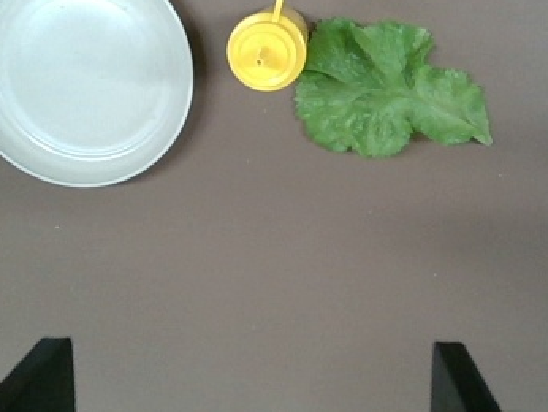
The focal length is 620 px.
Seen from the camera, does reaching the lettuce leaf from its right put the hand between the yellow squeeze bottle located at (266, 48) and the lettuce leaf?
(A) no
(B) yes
(A)
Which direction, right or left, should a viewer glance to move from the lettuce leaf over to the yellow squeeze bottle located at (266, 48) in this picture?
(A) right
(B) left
(B)
